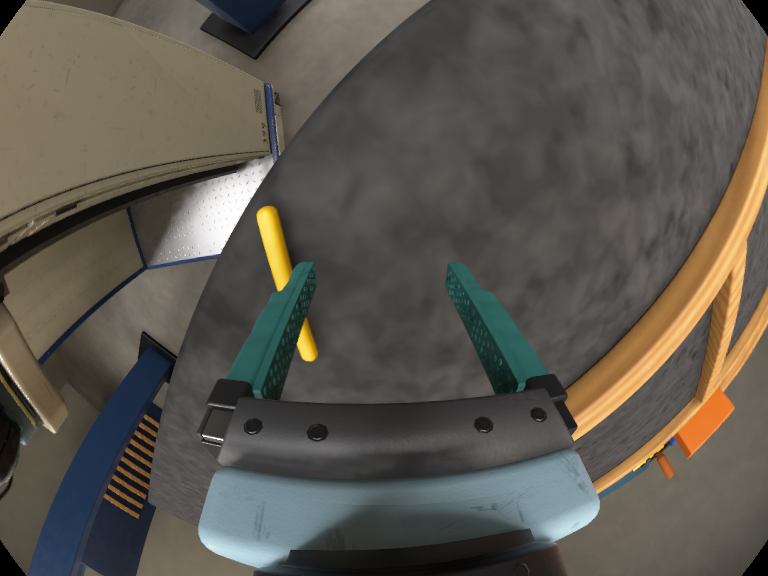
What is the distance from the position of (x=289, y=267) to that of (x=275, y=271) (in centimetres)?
1.3

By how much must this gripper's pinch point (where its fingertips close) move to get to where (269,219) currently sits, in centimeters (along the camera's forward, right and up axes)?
(3.1, -8.8, 4.5)

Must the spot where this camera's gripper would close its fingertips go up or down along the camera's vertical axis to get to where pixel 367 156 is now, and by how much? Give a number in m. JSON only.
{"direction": "up", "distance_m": 0.093}

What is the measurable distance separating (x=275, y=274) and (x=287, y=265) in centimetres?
1.3

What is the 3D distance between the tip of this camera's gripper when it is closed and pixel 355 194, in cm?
8.1

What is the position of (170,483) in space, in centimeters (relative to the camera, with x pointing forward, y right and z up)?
(57.7, -73.5, -67.3)

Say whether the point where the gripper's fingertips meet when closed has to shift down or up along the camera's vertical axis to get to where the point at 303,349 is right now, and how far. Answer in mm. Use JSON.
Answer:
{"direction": "down", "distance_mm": 69}

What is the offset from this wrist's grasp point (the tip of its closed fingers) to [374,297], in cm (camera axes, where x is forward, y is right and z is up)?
(8.8, -0.7, -1.7)

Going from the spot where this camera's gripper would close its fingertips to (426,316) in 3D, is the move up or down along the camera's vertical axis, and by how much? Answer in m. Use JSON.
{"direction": "down", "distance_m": 0.036}

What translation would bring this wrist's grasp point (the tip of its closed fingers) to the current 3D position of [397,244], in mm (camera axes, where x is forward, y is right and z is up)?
(64, 13, 28)

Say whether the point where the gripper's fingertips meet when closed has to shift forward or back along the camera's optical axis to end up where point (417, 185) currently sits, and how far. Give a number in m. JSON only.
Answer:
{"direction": "forward", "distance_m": 0.041}

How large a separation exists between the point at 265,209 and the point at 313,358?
0.497ft

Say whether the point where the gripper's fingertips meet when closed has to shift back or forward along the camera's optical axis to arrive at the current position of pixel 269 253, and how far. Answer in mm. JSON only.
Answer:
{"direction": "forward", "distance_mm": 44}

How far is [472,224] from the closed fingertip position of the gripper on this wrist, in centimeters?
10.7

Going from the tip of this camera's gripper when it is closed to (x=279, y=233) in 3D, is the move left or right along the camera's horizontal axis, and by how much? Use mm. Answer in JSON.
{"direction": "left", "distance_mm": 83}

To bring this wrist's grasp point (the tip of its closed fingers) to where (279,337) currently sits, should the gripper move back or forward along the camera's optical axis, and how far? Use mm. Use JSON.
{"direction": "back", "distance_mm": 70}

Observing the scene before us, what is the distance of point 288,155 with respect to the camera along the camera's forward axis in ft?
0.636

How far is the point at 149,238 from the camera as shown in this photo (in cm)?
87.1

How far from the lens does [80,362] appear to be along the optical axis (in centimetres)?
146.4

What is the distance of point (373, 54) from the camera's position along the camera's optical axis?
0.160m
